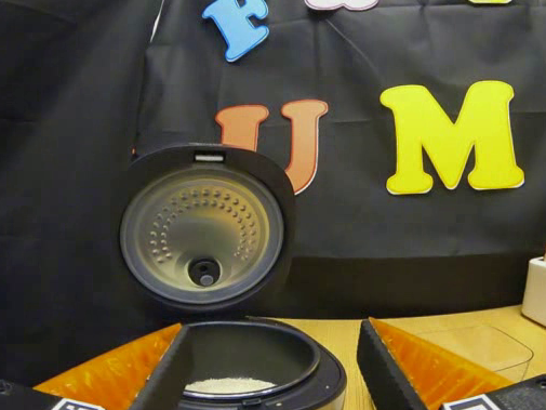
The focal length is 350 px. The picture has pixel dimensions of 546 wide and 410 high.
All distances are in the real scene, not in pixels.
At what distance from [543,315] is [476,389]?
2.230ft

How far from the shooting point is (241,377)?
1.325 ft

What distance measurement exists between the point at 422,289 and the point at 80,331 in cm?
92.4

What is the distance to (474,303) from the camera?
686 mm

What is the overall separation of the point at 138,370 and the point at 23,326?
2.988ft

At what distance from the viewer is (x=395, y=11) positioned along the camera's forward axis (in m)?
0.73

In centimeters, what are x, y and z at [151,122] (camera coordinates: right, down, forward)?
(-37.0, -27.9, 97.3)

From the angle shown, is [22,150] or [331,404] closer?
[331,404]

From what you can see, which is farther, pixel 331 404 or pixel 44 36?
pixel 44 36

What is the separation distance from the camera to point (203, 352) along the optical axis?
39.7 cm

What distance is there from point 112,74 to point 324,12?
2.193 feet

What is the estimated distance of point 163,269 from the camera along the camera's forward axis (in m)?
0.40

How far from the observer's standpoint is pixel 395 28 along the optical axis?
731mm

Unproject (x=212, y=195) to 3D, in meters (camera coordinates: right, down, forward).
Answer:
(-0.067, -0.012, 0.376)

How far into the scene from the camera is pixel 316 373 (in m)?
0.28

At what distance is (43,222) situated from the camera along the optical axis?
768 millimetres

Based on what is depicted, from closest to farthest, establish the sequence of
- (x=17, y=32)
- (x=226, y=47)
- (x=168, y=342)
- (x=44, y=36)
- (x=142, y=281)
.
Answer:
(x=168, y=342), (x=142, y=281), (x=17, y=32), (x=44, y=36), (x=226, y=47)

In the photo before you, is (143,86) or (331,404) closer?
(331,404)

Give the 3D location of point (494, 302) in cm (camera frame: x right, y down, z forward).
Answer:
(52.0, 27.2, 66.5)

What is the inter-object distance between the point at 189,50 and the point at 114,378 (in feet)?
3.62

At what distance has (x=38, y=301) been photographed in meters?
0.74

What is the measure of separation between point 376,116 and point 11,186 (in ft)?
3.08

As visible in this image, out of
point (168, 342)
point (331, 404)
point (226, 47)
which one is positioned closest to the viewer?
point (168, 342)
